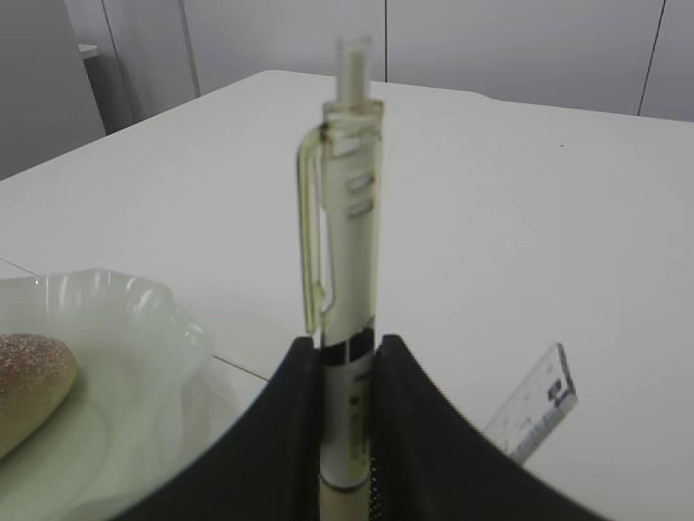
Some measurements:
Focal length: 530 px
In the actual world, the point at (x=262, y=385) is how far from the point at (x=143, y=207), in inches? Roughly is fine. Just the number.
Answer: 12
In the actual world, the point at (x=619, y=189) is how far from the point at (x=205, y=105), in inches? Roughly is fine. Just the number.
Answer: 24
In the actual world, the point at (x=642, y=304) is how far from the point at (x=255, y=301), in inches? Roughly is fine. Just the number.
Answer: 11
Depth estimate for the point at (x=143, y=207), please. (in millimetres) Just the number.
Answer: 550
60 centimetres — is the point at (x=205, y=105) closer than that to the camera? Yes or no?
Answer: No
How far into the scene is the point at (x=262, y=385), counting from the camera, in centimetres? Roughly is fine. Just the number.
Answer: 34
